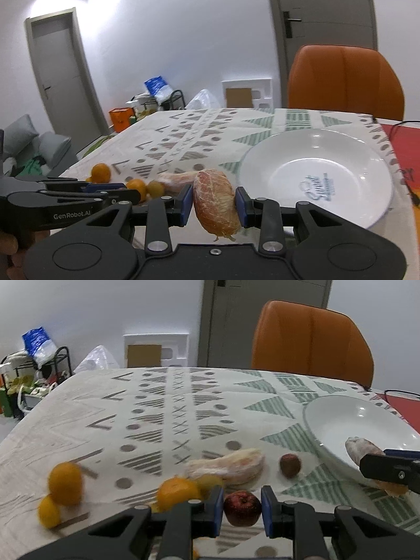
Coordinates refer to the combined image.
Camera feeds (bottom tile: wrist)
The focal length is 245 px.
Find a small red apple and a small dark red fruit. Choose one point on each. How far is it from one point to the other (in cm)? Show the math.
Small red apple: at (243, 507), depth ≈ 12.6 cm
Small dark red fruit: at (290, 465), depth ≈ 26.0 cm
Gap in the image plane ≈ 5.1 cm
Depth gap = 26.0 - 12.6 = 13.4 cm
Straight-line distance = √(gap in the image plane² + depth gap²) = √(5.1² + 13.4²) = 14.3 cm
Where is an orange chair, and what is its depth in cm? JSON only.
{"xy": [312, 340], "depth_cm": 78.1}
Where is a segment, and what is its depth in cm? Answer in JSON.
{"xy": [361, 447], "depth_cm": 17.8}
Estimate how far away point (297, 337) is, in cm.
74.5
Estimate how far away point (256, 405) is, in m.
0.39
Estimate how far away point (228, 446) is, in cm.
29.3
